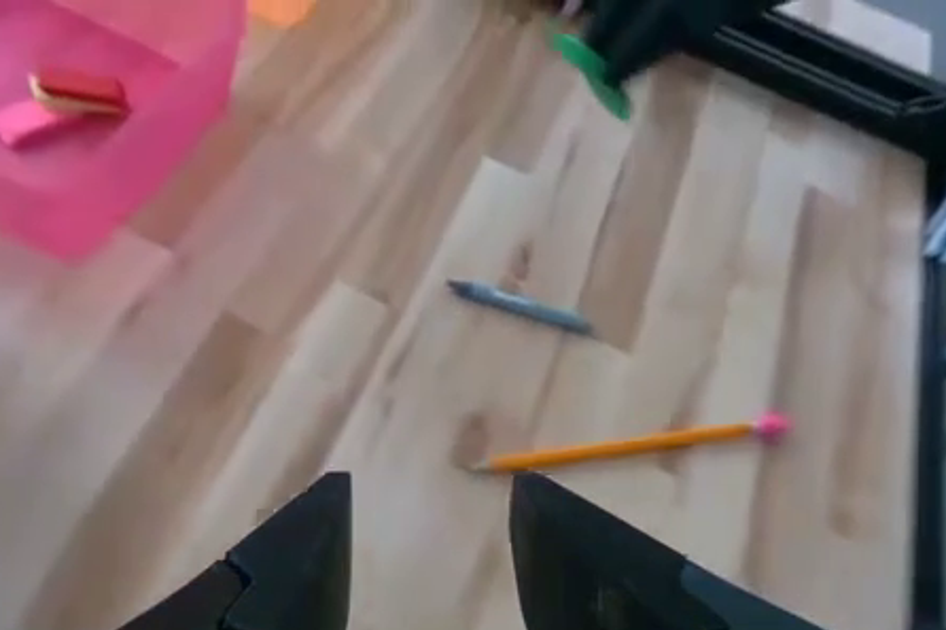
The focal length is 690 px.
1. If I flick the red eraser at pixel (81,94) sideways toward whichever left-or-right border of the image is farthest, does it go left or right?
Right.
2. Swinging the camera to the right, is the pink eraser at pixel (20,124) lost from view earlier or later than the middle of the current shot?
Earlier.
3. If y increases upward from the bottom of the image, is the y of the pink eraser at pixel (20,124) minus the y of the short grey crayon at pixel (518,308) negative or positive?
Positive.
4. From the camera's perspective, if the gripper moves sideways to knock the red eraser at pixel (81,94) aside, is the gripper side closest to the red eraser at pixel (81,94) its right or left?
Left.
5. Turning the camera which way, left or right, would succeed in moving the pink eraser at pixel (20,124) toward the centre of the frame?
Left.
